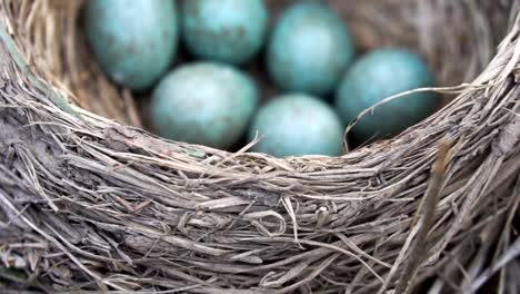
the speckled blue egg near (x=203, y=105) width estimate (inches)	0.8
the speckled blue egg near (x=203, y=105) range from camera (inches)	11.1
